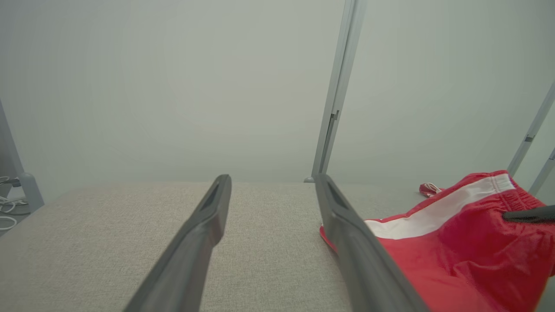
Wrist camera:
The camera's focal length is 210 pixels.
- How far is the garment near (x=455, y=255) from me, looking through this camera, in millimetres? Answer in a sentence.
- The camera is separated from the garment near (x=455, y=255) by 262mm.
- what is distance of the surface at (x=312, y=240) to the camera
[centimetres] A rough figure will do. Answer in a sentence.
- The surface at (x=312, y=240) lies at roughly 31cm from the camera.
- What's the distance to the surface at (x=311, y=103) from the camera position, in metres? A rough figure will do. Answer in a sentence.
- The distance between the lens and the surface at (x=311, y=103) is 0.71m.
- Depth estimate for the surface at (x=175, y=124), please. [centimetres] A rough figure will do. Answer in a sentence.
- Seen from the camera, the surface at (x=175, y=124) lies at a depth of 65cm.
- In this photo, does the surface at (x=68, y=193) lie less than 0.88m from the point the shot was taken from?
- yes
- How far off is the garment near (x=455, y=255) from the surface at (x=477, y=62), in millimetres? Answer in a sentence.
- Between the surface at (x=477, y=62) and the garment near (x=455, y=255), the distance is 873mm.
